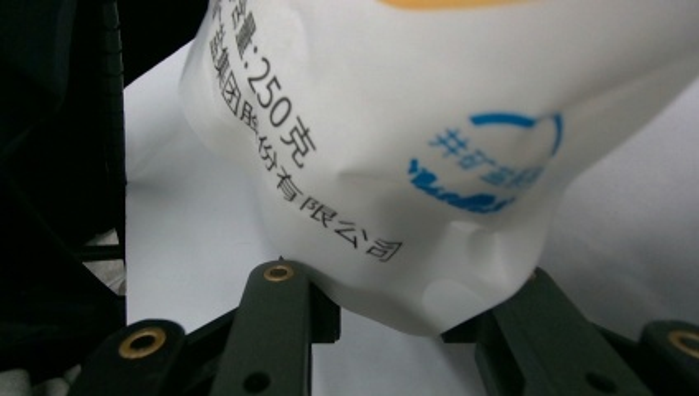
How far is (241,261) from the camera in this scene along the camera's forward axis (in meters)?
0.152

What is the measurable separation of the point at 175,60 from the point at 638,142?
1.178 ft

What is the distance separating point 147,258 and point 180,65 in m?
0.215

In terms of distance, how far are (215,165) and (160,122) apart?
99mm

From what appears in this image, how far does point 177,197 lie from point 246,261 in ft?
0.257

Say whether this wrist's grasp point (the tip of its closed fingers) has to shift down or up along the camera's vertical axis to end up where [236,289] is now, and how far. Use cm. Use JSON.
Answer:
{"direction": "down", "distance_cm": 3.0}

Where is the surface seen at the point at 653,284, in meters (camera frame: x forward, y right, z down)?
(0.091, 0.078, 0.022)

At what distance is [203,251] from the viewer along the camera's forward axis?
0.542 ft

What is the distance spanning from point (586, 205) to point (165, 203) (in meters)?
0.199

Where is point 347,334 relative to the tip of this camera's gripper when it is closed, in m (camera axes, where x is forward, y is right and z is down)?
(0.003, -0.009, 0.037)

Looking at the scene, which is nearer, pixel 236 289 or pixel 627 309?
pixel 627 309

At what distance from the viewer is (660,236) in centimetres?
9.6

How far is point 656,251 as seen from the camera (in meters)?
0.095

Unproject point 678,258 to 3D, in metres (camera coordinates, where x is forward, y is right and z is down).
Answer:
(0.092, 0.085, 0.016)

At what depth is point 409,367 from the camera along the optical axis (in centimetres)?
10.2

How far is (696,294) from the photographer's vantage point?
0.283ft

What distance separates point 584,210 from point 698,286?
3.1 centimetres

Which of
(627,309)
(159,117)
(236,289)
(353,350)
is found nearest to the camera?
(627,309)

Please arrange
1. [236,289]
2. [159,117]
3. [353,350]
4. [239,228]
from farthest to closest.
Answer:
[159,117], [239,228], [236,289], [353,350]

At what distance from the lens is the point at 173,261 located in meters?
0.169

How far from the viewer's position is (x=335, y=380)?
10.8cm

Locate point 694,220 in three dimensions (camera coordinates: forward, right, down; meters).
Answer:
(0.095, 0.093, 0.006)

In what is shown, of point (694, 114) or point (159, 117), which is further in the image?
point (159, 117)

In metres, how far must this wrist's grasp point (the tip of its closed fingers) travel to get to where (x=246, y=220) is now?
0.078

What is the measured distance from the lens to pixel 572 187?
0.375 ft

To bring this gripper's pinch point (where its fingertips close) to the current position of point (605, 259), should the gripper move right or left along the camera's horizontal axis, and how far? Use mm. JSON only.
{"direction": "right", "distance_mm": 62}

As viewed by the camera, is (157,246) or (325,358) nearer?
(325,358)
